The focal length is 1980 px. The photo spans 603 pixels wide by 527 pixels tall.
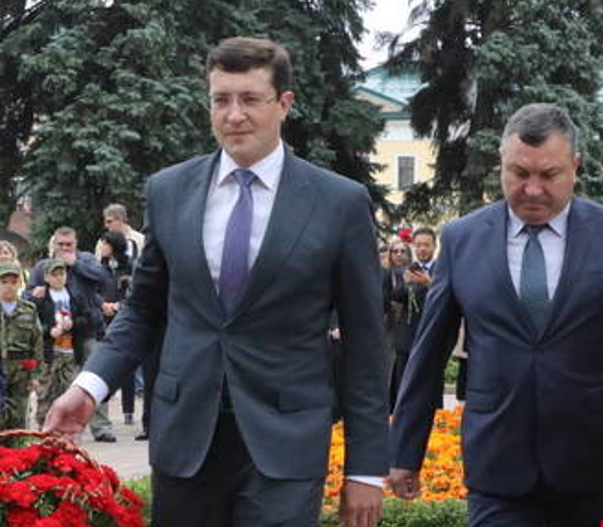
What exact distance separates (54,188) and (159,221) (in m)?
27.0

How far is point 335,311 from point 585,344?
0.72m

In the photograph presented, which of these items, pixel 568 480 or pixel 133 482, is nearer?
pixel 568 480

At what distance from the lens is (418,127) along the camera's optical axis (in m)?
42.3

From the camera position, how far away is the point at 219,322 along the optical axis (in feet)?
16.7

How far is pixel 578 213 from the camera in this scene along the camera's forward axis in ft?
18.4

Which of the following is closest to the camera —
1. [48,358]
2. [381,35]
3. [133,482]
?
[133,482]

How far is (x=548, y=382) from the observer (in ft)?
18.0

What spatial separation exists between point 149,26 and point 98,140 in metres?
2.02

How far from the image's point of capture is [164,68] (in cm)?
3215

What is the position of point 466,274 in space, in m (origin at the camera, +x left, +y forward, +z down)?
(-0.47, 5.65, 0.03)

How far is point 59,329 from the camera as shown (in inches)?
698

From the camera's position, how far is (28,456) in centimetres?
502

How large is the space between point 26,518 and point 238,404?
61 cm

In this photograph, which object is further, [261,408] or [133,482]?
[133,482]

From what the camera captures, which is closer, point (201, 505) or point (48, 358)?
point (201, 505)

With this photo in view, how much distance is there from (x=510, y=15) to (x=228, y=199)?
35.4 metres

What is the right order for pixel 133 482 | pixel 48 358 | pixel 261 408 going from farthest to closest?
pixel 48 358, pixel 133 482, pixel 261 408

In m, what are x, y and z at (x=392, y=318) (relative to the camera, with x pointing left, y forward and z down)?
(-0.89, 19.35, 0.54)

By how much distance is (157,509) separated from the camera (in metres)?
5.19

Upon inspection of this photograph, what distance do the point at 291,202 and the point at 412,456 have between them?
1.01 metres

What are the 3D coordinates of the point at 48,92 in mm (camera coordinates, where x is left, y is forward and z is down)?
(4142, 32511, -2799)

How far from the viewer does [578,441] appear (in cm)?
549
